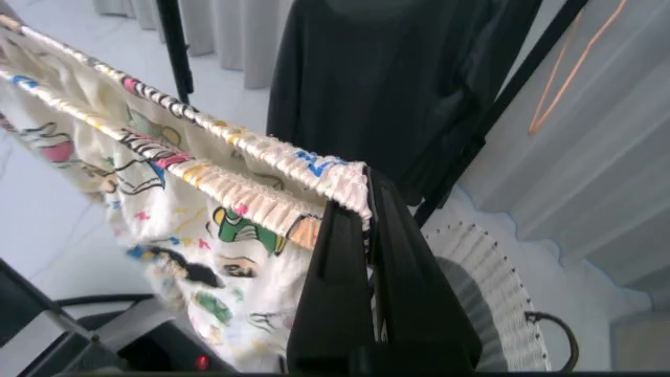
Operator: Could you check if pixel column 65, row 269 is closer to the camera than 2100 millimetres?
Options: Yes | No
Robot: Yes
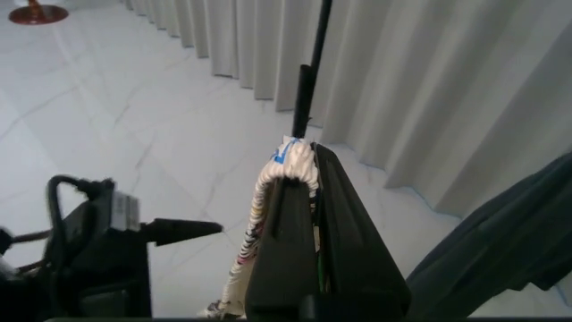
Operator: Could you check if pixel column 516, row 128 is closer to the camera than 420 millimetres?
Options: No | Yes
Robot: No
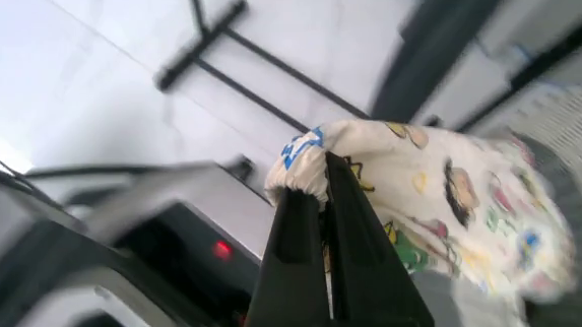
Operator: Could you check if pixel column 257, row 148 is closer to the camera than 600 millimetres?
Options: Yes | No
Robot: No
